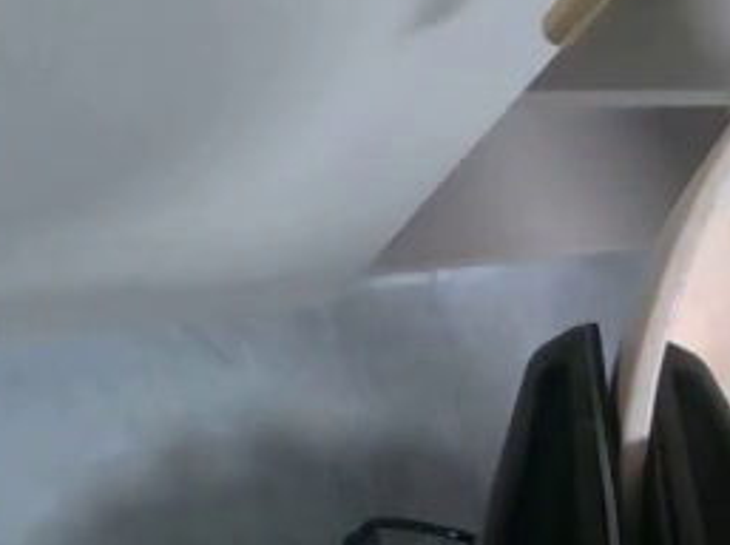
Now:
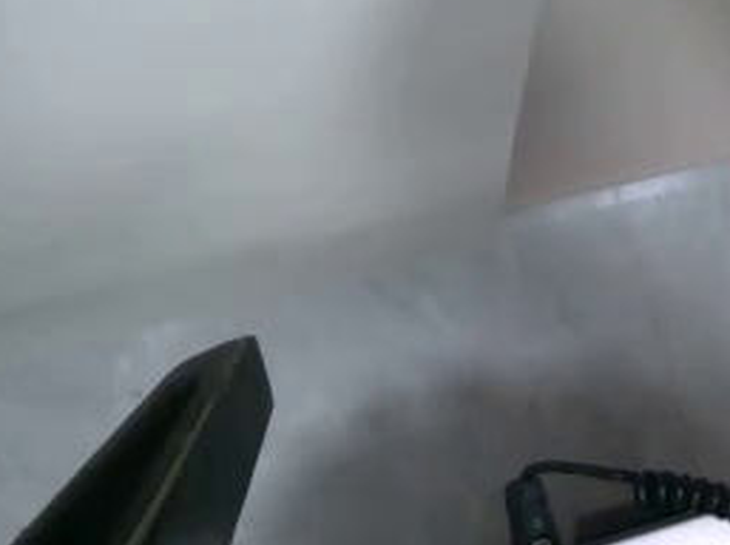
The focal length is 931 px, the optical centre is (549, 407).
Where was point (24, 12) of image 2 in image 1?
[85, 67]
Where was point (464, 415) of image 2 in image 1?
[269, 467]
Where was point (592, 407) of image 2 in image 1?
[393, 468]
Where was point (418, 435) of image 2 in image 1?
[221, 483]
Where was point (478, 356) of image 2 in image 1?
[289, 410]
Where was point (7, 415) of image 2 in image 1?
out of view
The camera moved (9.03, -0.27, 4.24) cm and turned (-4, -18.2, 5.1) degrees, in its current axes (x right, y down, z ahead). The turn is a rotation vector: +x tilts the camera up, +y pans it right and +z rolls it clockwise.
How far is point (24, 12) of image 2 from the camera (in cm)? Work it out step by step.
In image 1: (85, 67)
Lens distortion: small
Without the rotation = (85, 67) rotated by (4, 18.2, -5.1) degrees = (378, 57)
Disparity in x = 378 - 24 = 354 px
Pixels from centre = 378 - 549 = -171 px
Depth = (focal length × move right - pixels from centre × move ahead) / disparity = (931 × 9.03 - (-171) × 4.24) / 354 = (8406.93 - (-725.04)) / 354 = 9131.97 / 354 = 25.8 cm
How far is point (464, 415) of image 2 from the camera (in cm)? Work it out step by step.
In image 1: (269, 467)
Lens distortion: small
Without the rotation = (269, 467) rotated by (4, 18.2, -5.1) degrees = (576, 411)
Disparity in x = 576 - 464 = 112 px
Pixels from centre = 576 - 549 = 27 px
Depth = (focal length × move right - pixels from centre × move ahead) / disparity = (931 × 9.03 - 27 × 4.24) / 112 = (8406.93 - 114.48) / 112 = 8292.45 / 112 = 74.0 cm
